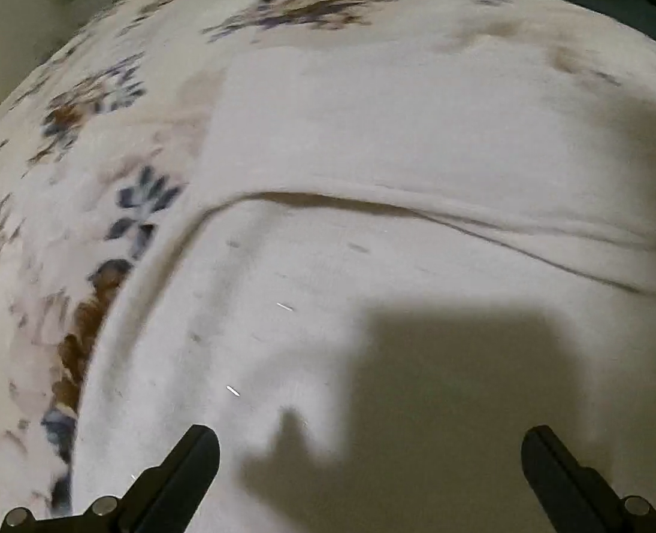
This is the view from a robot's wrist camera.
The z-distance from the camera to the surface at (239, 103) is 10.7 in.
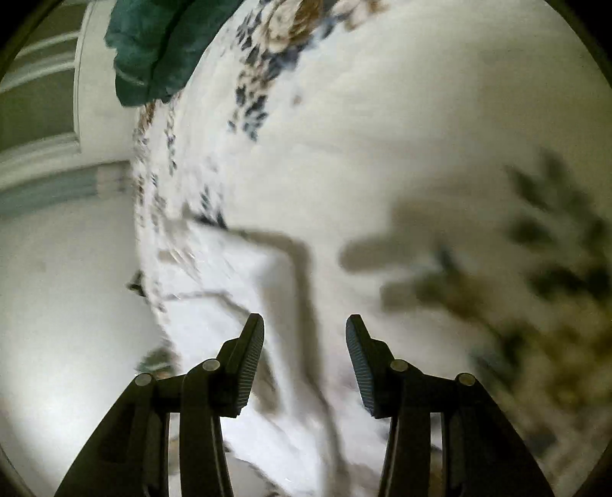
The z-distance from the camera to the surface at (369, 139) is 5.0 in.
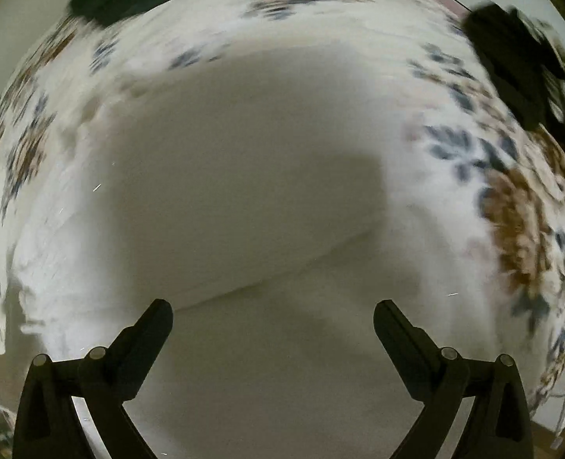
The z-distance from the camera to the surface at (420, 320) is 6.9 in.
